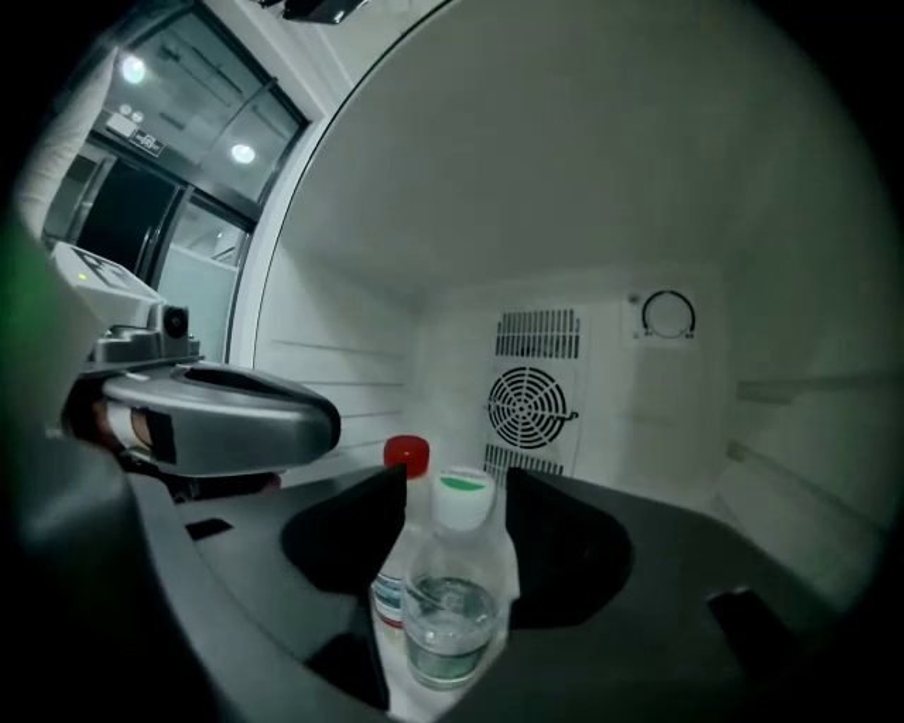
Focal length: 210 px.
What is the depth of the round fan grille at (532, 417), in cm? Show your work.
True size ≈ 8.4 cm
Edges: (505, 371), (548, 444)
Size in the image = sqrt((548 - 505)^2 + (444 - 371)^2) = 85 px
Distance = focal length * true size / size in the image = 210 * 8.4 / 85 = 20.8 cm
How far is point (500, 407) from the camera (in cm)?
21.8
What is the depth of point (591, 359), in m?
0.170
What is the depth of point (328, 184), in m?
0.104
